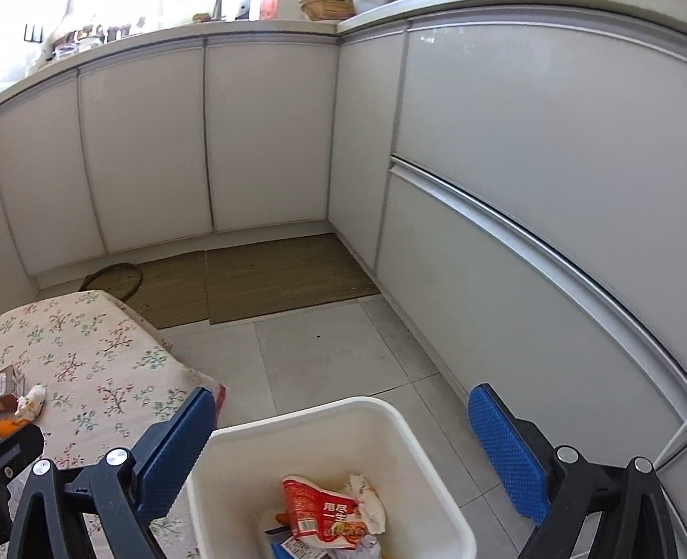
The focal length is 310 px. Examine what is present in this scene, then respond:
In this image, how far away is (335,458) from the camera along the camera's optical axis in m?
0.344

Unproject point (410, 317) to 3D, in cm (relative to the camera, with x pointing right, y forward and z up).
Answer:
(15.2, 70.0, -8.5)

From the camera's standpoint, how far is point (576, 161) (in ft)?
0.901

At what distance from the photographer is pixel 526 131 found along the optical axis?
33.2 cm

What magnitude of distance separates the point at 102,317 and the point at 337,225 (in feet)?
2.585

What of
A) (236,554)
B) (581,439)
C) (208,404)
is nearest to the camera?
(208,404)

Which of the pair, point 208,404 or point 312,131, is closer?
point 208,404

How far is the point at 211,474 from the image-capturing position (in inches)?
9.85

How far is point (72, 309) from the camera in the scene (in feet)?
1.227

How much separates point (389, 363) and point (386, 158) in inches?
18.61

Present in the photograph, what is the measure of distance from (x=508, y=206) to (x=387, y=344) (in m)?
0.465

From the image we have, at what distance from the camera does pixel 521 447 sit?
65 millimetres

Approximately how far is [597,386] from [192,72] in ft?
3.641

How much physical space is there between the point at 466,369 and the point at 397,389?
0.174 metres

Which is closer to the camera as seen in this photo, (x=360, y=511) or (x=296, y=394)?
(x=360, y=511)

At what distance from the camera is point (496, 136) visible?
0.384 meters

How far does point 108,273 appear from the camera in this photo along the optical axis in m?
0.895

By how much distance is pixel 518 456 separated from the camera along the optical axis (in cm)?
6.4

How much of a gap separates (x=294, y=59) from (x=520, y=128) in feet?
2.401

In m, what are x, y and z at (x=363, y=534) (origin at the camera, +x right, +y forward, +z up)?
(0.028, 0.321, -0.343)

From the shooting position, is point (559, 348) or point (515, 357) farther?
point (515, 357)

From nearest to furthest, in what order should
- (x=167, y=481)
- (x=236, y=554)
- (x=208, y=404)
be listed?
(x=167, y=481)
(x=208, y=404)
(x=236, y=554)

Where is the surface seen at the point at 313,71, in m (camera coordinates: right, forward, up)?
(-0.090, 0.806, 0.642)
